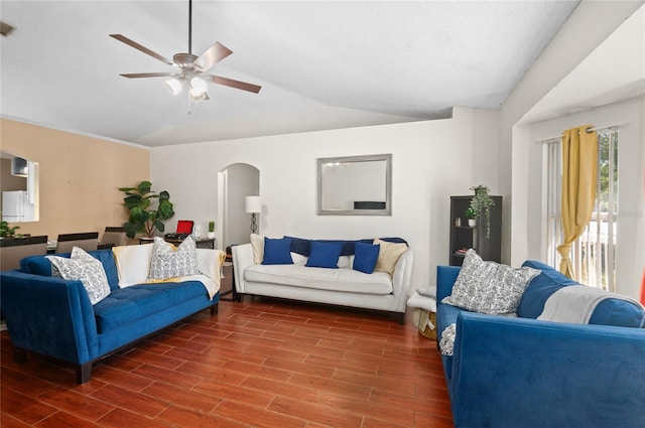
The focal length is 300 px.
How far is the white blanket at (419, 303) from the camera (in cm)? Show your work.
Endpoints: (406, 301), (436, 307)
Physical span ≈ 29.2 cm
Span in pixels = √((436 - 406)² + (307 - 301)²) = 31 px
Depth = focal length · physical span / span in pixels = 300 · 29.2 / 31 = 282.6 cm
